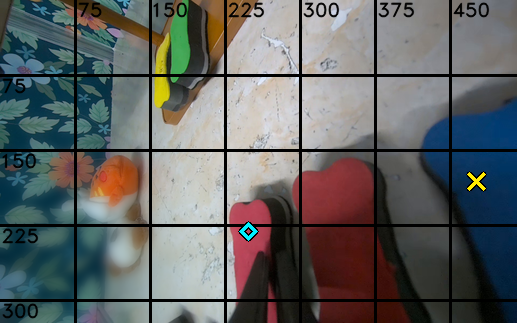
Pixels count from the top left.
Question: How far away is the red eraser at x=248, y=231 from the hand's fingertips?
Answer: 1.7 cm

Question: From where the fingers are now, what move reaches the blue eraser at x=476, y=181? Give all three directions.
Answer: right: 5.8 cm / up: 6.0 cm / back: 2.0 cm

